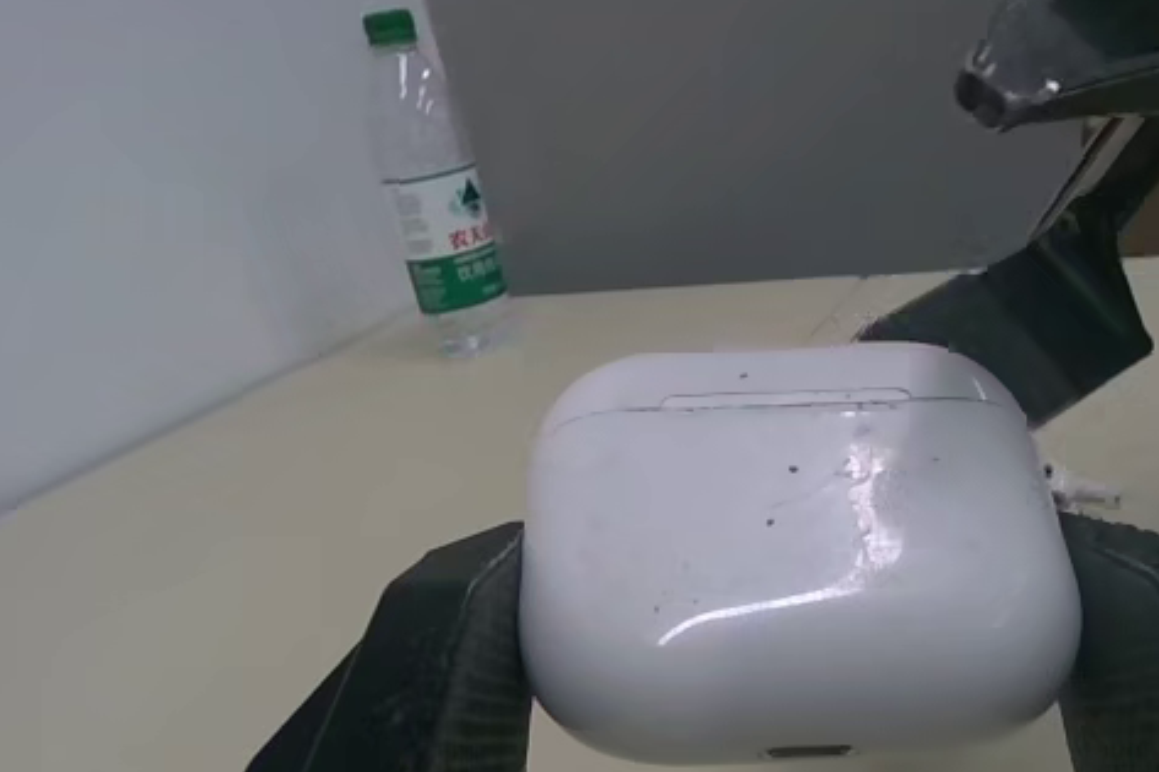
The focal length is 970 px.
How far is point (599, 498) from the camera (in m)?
0.09
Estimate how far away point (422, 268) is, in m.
0.65
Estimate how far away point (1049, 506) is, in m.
0.09
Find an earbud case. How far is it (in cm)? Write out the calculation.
Location: (800, 545)
Edges: (524, 567), (1062, 540)
Apparent size = √((1062 - 524)² + (567 - 540)²) = 539 px
Real size ≈ 4.9 cm
Depth = focal length · real size / apparent size = 970 · 4.9 / 539 = 8.8 cm
